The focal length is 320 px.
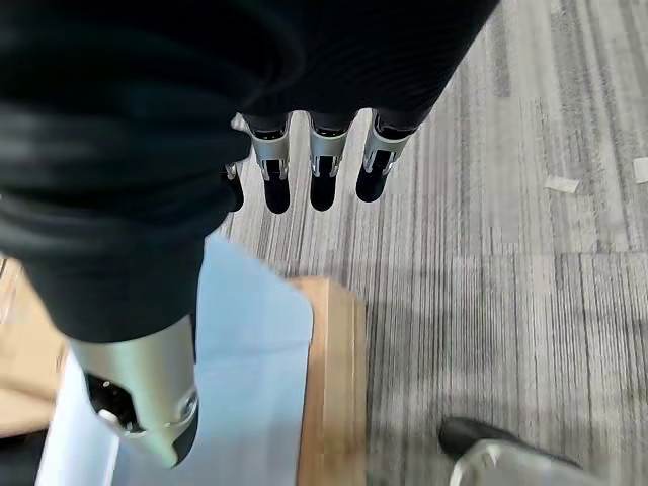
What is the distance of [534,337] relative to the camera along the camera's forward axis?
0.491m

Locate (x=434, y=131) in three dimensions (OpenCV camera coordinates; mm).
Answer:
(256, -259, 651)

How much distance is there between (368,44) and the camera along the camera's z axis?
6.8cm

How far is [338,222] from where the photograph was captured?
2.197ft

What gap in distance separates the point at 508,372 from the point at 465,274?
0.162 m

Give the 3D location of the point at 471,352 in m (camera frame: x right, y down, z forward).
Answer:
(0.261, 0.151, 0.515)

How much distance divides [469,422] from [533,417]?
8.8 centimetres

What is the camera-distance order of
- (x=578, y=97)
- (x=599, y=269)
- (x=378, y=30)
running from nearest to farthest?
(x=378, y=30) → (x=599, y=269) → (x=578, y=97)

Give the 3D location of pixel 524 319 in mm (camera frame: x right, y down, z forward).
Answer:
(339, 95, 502)

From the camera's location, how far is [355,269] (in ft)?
2.046

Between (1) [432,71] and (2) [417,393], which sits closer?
(1) [432,71]

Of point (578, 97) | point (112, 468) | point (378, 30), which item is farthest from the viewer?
point (578, 97)

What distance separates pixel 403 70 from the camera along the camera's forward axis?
77 mm

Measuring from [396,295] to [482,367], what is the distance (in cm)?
17.2

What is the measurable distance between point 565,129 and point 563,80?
104 mm

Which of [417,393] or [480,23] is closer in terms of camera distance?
[480,23]

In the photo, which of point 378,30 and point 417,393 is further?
point 417,393

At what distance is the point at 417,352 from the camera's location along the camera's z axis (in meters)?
0.542

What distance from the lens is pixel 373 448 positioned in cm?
52.6

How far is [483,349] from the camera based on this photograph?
0.510m

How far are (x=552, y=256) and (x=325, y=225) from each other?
1.303 feet

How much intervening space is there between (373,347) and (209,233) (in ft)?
1.799

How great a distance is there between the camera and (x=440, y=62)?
0.076 meters
